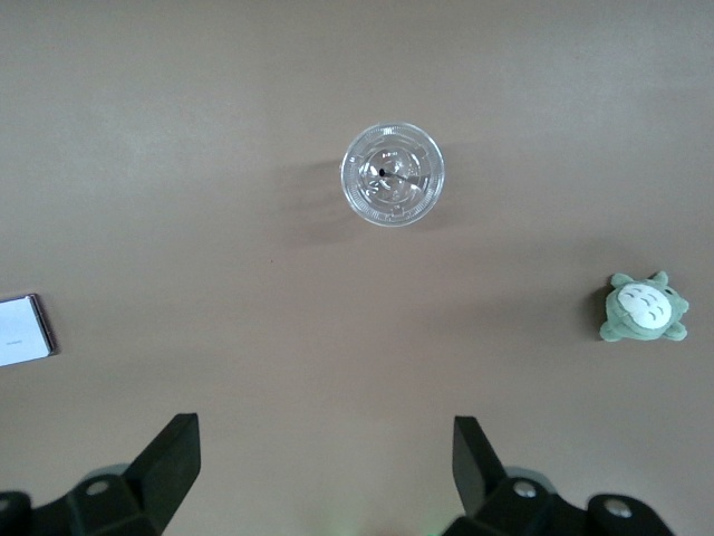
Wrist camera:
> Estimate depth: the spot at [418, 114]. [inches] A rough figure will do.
21 in
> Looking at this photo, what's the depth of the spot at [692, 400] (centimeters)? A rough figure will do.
63 cm
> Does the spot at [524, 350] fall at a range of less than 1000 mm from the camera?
yes
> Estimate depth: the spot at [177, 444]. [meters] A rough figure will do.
0.13 m
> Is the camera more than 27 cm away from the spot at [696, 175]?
yes
